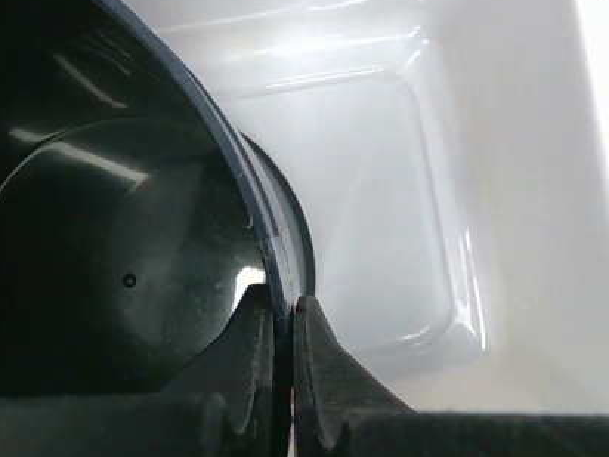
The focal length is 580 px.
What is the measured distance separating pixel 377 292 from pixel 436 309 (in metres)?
0.044

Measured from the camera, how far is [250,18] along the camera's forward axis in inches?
14.56

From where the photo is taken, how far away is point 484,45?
348mm

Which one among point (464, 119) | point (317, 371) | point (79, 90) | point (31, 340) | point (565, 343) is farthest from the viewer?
point (464, 119)

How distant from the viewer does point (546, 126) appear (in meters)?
0.302

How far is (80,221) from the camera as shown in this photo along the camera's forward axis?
0.711 feet

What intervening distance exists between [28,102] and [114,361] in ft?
0.326

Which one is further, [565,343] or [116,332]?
[565,343]

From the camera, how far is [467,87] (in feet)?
1.225

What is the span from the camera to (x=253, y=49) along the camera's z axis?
395mm

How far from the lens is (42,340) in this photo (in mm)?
217

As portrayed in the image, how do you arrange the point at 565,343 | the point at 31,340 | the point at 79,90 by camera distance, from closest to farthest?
the point at 79,90, the point at 31,340, the point at 565,343

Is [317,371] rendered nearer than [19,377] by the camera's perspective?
Yes

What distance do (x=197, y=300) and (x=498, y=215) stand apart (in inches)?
8.73

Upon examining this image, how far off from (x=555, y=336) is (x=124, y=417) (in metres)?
0.325

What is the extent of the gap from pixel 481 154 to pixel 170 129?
229 mm

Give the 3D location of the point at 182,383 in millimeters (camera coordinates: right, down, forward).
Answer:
(-18, 23, 84)

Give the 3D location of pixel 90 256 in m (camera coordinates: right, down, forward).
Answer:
(-0.081, 0.011, 0.217)

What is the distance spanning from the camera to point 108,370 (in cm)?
21.6

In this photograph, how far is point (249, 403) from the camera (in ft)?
0.251

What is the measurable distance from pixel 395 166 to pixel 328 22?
10.8 centimetres

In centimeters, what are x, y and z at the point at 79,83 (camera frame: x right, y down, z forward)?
(-7.6, -4.9, 19.1)

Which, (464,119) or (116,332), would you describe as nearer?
(116,332)
